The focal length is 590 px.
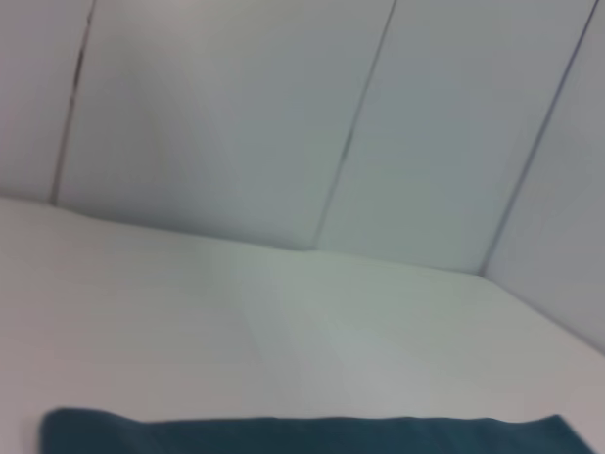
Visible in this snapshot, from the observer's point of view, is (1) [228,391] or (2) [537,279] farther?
(2) [537,279]

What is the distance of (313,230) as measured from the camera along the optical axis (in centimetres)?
94.3

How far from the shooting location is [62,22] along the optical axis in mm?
686

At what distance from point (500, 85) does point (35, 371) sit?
2.656 ft

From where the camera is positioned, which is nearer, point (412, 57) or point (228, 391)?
point (228, 391)

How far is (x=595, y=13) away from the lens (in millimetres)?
980

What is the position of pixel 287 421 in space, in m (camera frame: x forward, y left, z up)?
(0.479, 0.012, -0.156)

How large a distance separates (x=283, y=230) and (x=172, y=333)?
0.386 meters

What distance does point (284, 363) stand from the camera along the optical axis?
0.573 meters

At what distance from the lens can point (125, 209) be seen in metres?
0.807

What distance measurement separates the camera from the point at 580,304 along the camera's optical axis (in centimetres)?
96.5

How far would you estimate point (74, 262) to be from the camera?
62.7 centimetres

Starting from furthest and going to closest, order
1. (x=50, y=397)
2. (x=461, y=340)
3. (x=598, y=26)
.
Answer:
(x=598, y=26)
(x=461, y=340)
(x=50, y=397)

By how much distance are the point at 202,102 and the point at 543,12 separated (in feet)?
1.827

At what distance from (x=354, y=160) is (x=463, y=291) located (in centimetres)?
29.3

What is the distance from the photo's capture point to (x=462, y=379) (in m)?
0.677

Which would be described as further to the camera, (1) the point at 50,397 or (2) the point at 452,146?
(2) the point at 452,146

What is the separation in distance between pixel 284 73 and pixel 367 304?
0.332 metres

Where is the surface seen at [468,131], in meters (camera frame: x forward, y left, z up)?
(0.986, -0.271, 0.156)

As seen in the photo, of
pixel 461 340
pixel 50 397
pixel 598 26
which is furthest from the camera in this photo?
pixel 598 26

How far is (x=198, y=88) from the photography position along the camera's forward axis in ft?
2.544

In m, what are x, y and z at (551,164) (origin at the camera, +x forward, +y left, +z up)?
(1.035, -0.426, 0.106)

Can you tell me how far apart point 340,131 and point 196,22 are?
10.21 inches
